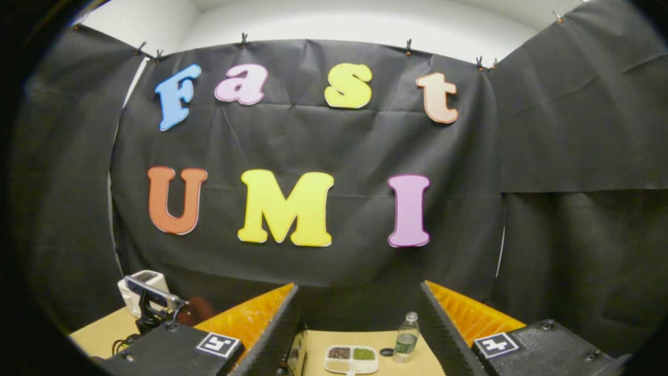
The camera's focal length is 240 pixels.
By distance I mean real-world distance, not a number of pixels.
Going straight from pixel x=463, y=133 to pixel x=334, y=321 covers 104.1 cm.
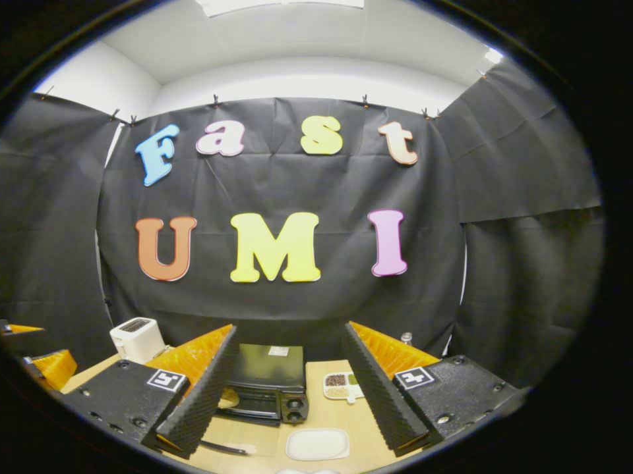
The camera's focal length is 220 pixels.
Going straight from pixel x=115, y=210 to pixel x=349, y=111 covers 137.0 cm.
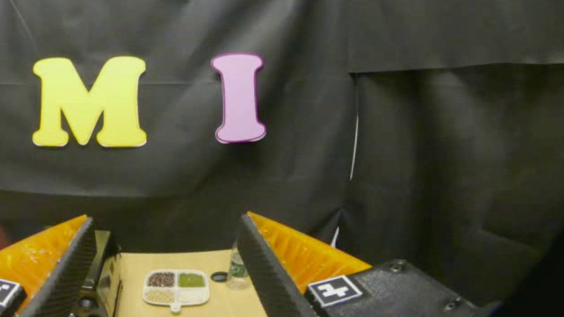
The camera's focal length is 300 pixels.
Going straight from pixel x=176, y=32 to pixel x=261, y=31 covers 28.4 cm.
